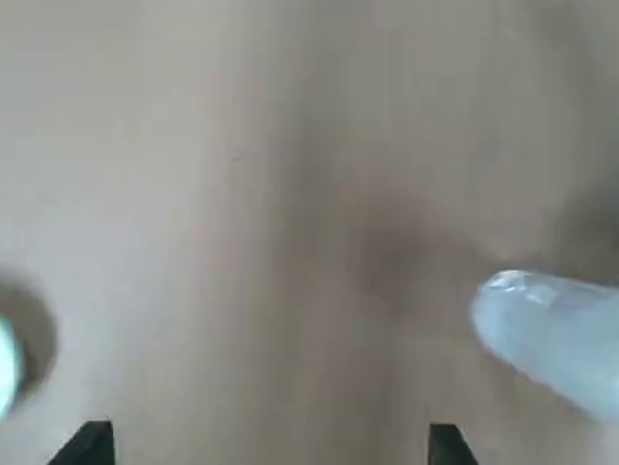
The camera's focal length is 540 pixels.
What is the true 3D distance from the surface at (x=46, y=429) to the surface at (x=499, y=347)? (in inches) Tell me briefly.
17.1 in or so.
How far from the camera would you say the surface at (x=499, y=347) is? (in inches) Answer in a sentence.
It's roughly 18.6 in from the lens.
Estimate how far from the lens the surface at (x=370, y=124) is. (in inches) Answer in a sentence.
That's 20.6 in.
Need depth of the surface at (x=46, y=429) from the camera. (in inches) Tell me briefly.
Estimated at 19.9 in.
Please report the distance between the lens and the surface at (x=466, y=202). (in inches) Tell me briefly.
Close to 20.9 in.
